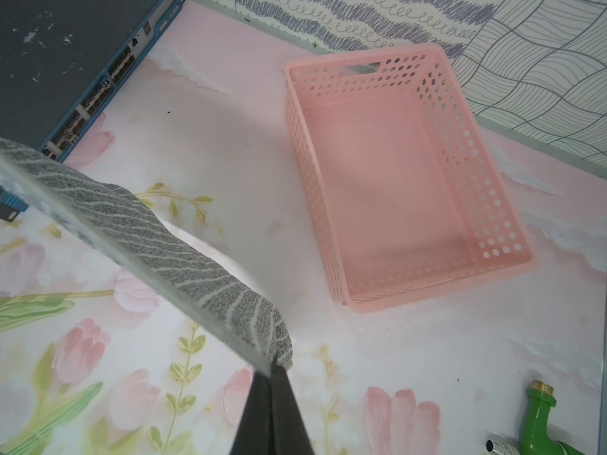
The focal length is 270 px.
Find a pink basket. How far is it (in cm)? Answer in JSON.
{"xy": [419, 229], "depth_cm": 41.7}
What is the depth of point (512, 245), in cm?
34.8
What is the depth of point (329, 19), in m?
0.477
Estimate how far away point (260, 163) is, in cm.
44.1
